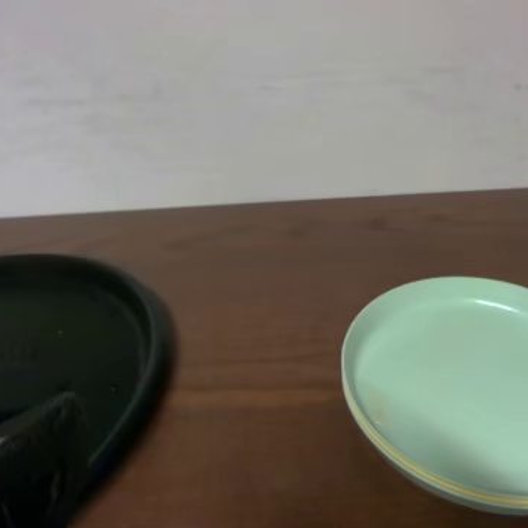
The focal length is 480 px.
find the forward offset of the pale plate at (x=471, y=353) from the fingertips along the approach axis 21.5 centimeters
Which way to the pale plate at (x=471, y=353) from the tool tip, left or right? right
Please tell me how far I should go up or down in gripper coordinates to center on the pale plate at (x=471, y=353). down: 13.2 centimeters
